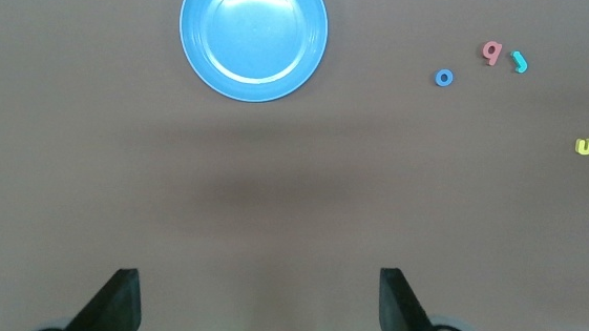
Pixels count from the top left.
How should I move — left/right, up/down — so the gripper aims at the blue plate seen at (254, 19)?
Aligning the claw with the blue plate in the gripper frame takes 35 mm to the left and 169 mm up.

What's the z-distance of the blue plate from the camera?
The distance from the camera to the blue plate comes out to 558 mm.

